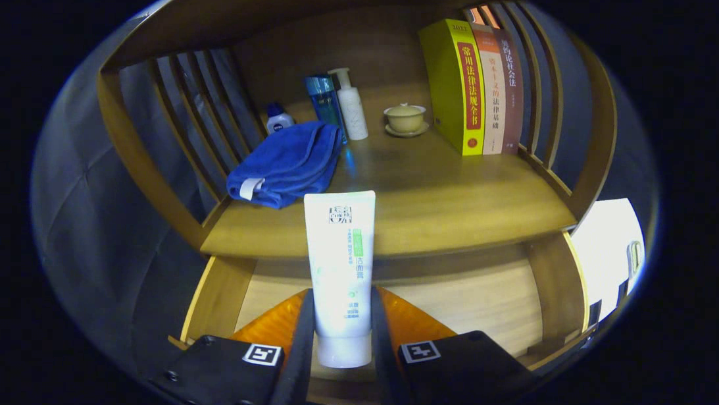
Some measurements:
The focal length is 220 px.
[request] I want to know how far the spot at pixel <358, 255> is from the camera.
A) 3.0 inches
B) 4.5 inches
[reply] B
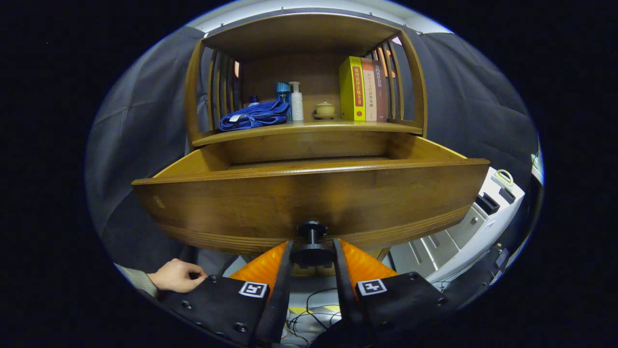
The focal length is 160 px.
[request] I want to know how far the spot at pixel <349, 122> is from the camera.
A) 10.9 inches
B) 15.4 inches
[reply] B
